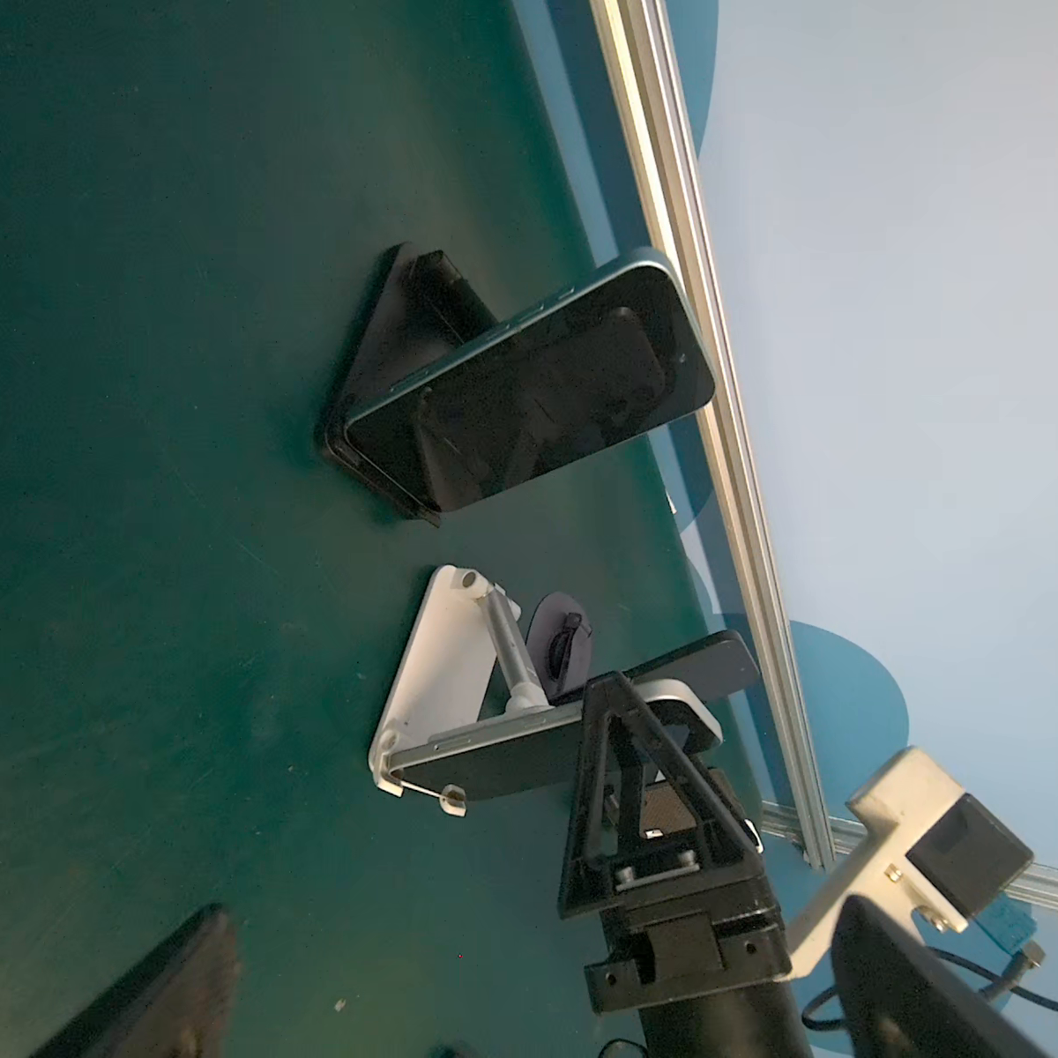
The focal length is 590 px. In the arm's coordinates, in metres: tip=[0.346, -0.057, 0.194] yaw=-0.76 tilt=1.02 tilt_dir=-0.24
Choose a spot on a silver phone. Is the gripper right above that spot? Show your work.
Silver phone: at (507, 760)
Where the gripper would land: (88, 739)
Offset right in the image ≈ 0.129 m
Offset up in the image ≈ -0.027 m
Image right, in the arm's axes = (cos(yaw), sin(yaw)) = (cos(-0.76), sin(-0.76)) = (0.725, -0.689)
Image up, in the arm's axes = (-sin(yaw), cos(yaw)) = (0.689, 0.725)
Move = offset right × image right + offset up × image up = 0.129 × (0.725, -0.689) + (-0.027) × (0.689, 0.725) = (0.075, -0.108) m
Goal = tip + move = (0.346, -0.057) + (0.075, -0.108) = (0.421, -0.165) m
Distance to move = √(0.075² + (-0.108)²) = 0.131 m
Lined up (within 0.02 m)? 0.131 ≥ 0.02, so no
